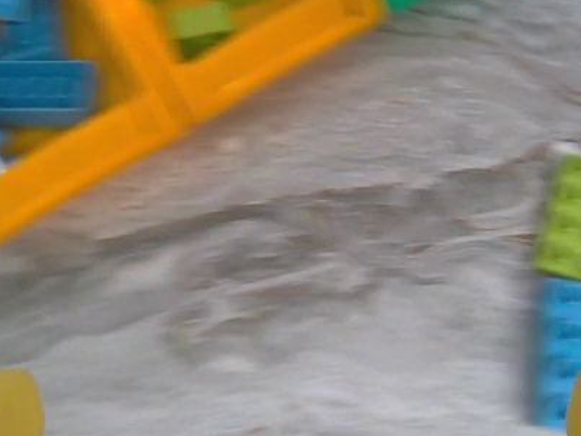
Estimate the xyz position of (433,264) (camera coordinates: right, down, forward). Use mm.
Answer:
(71, 23, 281)

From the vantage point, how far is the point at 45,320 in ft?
0.937

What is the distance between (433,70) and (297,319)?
159mm

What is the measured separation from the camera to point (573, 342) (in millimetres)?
243

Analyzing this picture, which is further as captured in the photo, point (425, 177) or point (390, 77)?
point (390, 77)

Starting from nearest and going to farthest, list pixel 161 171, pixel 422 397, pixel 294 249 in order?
pixel 422 397 < pixel 294 249 < pixel 161 171

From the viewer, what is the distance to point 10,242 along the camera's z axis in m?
0.301

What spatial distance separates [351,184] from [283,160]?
3.9cm

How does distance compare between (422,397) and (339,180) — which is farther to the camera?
(339,180)

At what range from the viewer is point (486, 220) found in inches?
11.27

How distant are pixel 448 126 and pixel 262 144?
0.332 ft

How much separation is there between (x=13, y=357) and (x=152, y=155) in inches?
4.82

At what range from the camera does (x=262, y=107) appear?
12.50 inches

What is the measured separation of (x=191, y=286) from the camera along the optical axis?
0.286 metres

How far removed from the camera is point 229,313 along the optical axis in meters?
0.280

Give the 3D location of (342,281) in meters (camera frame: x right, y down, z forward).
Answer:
(0.026, 0.031, 0.281)

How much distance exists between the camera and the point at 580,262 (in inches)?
10.45

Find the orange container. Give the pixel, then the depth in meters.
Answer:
(42, 181), 0.269 meters

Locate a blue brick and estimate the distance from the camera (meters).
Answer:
[575, 348], 0.244 meters
